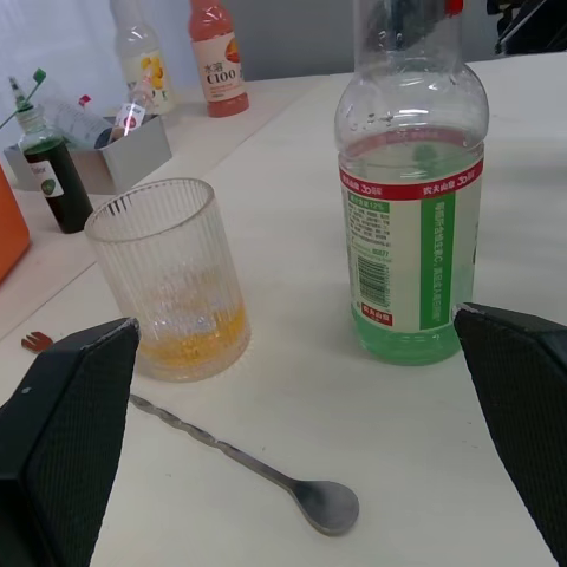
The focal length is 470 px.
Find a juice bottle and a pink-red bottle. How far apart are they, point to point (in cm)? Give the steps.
Juice bottle: pixel (414, 225), depth ~ 19.7 cm
Pink-red bottle: pixel (215, 57), depth ~ 63.5 cm
Difference in the image plane ~ 30.5 cm
Depth difference = 63.5 - 19.7 = 43.8 cm
Distance = sqrt(difference in the image plane**2 + depth difference**2) = sqrt(30.5**2 + 43.8**2) = 53.4 cm
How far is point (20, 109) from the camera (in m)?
0.405
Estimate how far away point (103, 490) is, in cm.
7.7
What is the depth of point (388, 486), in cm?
18.8
